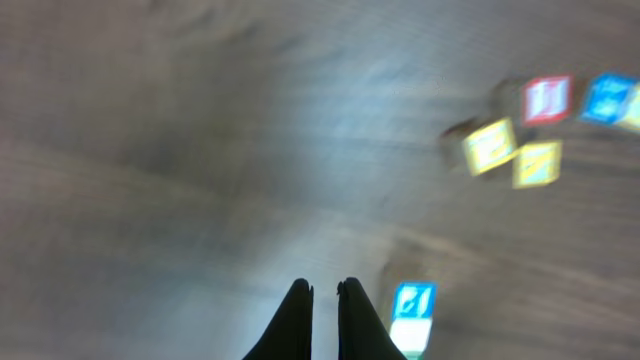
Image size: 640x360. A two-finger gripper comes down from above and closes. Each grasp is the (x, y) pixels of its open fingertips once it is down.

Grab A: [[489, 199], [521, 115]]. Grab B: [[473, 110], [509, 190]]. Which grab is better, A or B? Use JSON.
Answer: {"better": "B", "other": "blocked"}

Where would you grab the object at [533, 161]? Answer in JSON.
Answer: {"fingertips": [[474, 104], [511, 194]]}

